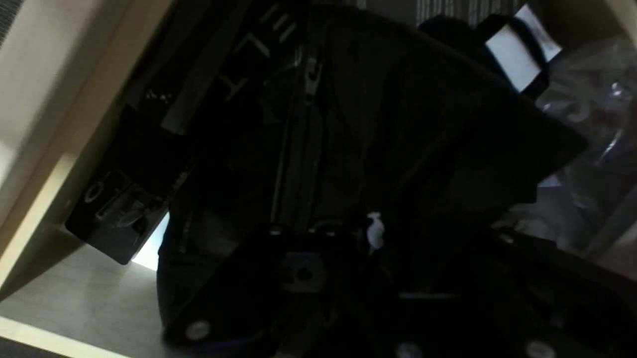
(1) If I'm looking through this camera, how far away is the white label at (x=517, y=54)?
Solution: Approximately 20.5 centimeters.
(2) Tell me which of the surface at (x=28, y=161) and the surface at (x=39, y=247) is more distant from the lens.
Solution: The surface at (x=39, y=247).
(3) Depth ordering question: the surface at (x=78, y=159) in front of the surface at (x=135, y=327) relative to the camera?
Solution: Yep.
(4) What distance separates the surface at (x=562, y=338) from the camera?
Solution: Approximately 7.3 centimeters.
(5) Is the surface at (x=548, y=202) farther from the camera than the surface at (x=29, y=252)?
Solution: Yep.
